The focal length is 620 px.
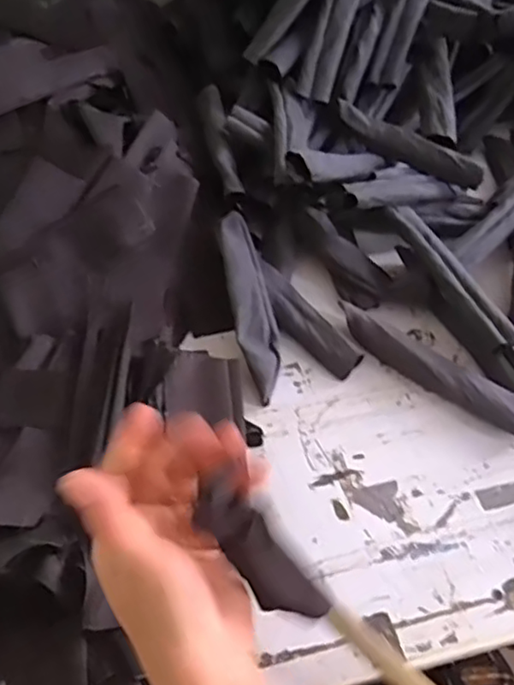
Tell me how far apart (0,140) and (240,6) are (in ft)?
1.144

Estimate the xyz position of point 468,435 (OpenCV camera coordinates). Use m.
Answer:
(0.173, 0.076, 0.514)

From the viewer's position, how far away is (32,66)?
0.673m

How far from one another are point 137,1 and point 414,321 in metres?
0.565

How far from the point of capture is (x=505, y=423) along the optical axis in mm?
503

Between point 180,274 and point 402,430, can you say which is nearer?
point 402,430

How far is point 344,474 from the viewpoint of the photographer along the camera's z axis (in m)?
0.491

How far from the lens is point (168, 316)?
1.863 ft

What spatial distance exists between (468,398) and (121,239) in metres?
0.336

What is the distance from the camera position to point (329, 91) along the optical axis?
2.250 ft

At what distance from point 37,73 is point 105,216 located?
213mm

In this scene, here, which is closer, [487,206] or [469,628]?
[469,628]

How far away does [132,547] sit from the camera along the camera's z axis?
299 mm

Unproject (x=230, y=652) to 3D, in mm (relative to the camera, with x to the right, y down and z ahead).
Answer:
(-13, 156, 313)

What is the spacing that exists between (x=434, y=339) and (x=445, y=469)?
0.134 meters

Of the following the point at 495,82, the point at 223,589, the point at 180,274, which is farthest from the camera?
the point at 495,82

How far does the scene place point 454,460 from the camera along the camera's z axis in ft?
1.636

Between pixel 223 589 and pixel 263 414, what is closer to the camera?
pixel 223 589

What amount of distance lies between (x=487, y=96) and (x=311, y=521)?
547 millimetres

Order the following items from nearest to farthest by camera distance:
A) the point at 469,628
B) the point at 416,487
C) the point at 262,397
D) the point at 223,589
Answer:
the point at 223,589, the point at 469,628, the point at 416,487, the point at 262,397

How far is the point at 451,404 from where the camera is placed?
1.735ft

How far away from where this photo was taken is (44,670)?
38.3 centimetres

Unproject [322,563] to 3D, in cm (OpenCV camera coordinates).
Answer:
(4.7, 15.8, 44.3)
